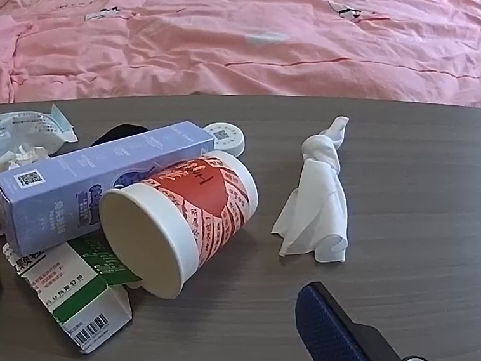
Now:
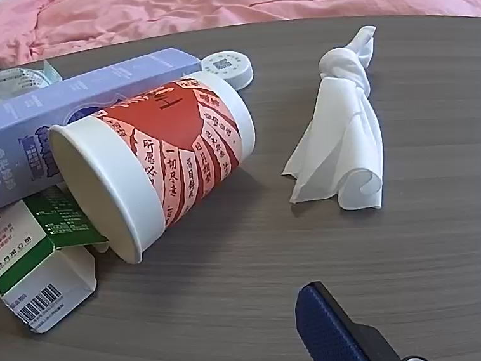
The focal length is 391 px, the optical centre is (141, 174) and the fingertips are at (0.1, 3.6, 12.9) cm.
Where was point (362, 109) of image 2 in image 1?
[336, 187]
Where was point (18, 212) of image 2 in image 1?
[65, 253]
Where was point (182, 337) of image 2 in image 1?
[204, 354]
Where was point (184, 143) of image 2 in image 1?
[216, 211]
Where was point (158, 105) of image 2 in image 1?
[197, 180]
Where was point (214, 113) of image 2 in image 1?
[234, 189]
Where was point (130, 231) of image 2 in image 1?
[180, 277]
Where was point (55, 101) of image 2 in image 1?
[106, 164]
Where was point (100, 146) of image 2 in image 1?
[162, 212]
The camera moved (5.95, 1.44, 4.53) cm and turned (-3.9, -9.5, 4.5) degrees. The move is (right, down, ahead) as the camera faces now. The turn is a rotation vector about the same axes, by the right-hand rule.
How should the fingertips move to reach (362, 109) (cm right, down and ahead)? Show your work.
In image 1: (336, 187)
Lens distortion: large, but it has little effect on this depth
Without the rotation = (336, 187) rotated by (3.9, 9.5, -4.5) degrees = (425, 141)
Disparity in x = 425 − 362 = 63 px
Pixels from centre = 425 − 141 = 284 px
Depth = (focal length × move right − pixels from centre × move ahead) ÷ disparity = (391 × 5.95 − 284 × 4.53) ÷ 63 = (2326.45 − 1286.52) ÷ 63 = 1039.93 ÷ 63 = 16.5 cm
Right of the camera ≈ 10.7 cm
Down from the camera ≈ -3.1 cm
Offset = (right, down, depth) − fingertips = (10.7, -3.1, 16.5) − (0.1, 3.6, 12.9) = (10.6, -6.7, 3.6) cm
Between the fingers? no
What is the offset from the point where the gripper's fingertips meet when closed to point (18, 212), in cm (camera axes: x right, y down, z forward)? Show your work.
In image 1: (65, 253)
Lens distortion: small
Without the rotation = (65, 253) rotated by (3.9, 9.5, -4.5) degrees = (136, 228)
Disparity in x = 136 − 18 = 118 px
Pixels from centre = 136 − 141 = -5 px
Depth = (focal length × move right − pixels from centre × move ahead) ÷ disparity = (391 × 5.95 − (-5) × 4.53) ÷ 118 = (2326.45 − (-22.65)) ÷ 118 = 2349.1 ÷ 118 = 19.9 cm
Right of the camera ≈ -6.5 cm
Down from the camera ≈ 2.0 cm
Offset = (right, down, depth) − fingertips = (-6.5, 2.0, 19.9) − (0.1, 3.6, 12.9) = (-6.6, -1.6, 7.0) cm
Between the fingers? no
